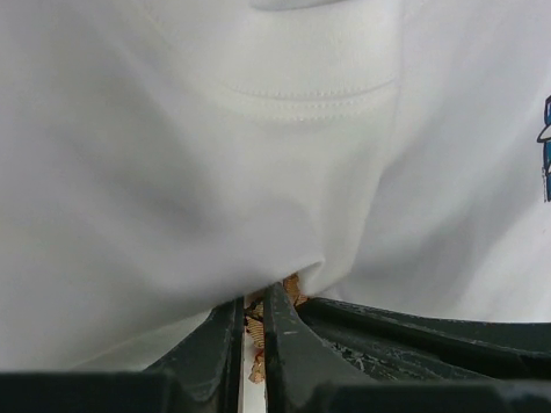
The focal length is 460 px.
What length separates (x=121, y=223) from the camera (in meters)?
0.111

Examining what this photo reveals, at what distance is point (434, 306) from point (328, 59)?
15.3cm

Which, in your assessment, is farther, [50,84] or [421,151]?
[421,151]

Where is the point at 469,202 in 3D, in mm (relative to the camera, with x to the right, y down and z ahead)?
(91, -2, 215)

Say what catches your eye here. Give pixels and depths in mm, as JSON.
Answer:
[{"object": "brooch", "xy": [254, 331], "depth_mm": 151}, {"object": "cloth", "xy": [116, 166], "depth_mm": 105}]

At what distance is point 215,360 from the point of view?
84mm

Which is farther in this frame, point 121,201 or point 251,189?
point 251,189

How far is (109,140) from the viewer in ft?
0.336

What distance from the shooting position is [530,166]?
23.3 centimetres

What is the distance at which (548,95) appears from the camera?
0.717 ft

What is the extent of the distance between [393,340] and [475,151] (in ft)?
0.336

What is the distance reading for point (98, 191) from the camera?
0.106 m

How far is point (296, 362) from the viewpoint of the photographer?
0.272ft

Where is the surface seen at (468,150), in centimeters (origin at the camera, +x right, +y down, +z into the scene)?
(8.3, -2.4, 20.0)

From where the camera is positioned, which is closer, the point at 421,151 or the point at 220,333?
the point at 220,333

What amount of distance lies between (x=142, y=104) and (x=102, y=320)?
56 mm

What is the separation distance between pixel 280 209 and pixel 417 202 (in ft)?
0.258

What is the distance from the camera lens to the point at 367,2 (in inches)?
5.20
